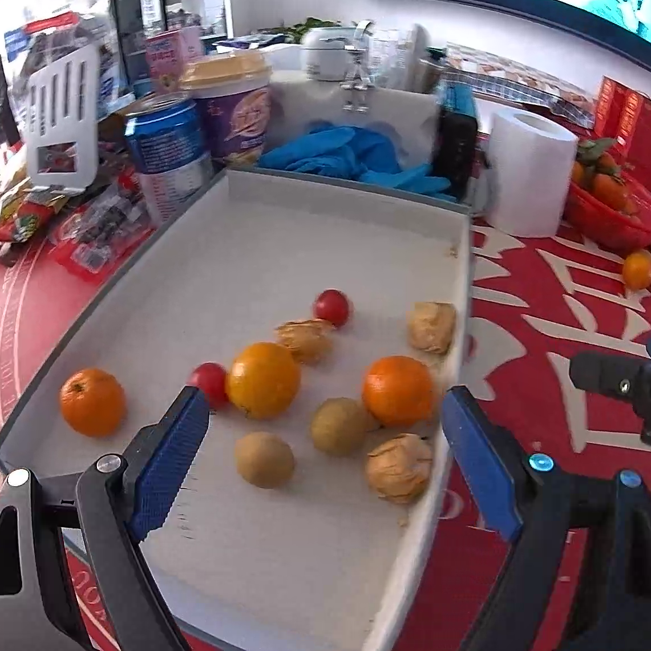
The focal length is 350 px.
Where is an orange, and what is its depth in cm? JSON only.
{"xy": [264, 376], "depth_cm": 15.2}
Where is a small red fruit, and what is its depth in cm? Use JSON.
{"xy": [331, 307], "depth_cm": 19.6}
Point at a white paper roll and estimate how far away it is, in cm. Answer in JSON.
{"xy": [530, 152], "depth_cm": 22.1}
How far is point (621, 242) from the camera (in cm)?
24.8
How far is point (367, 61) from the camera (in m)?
0.24
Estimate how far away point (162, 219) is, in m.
0.27
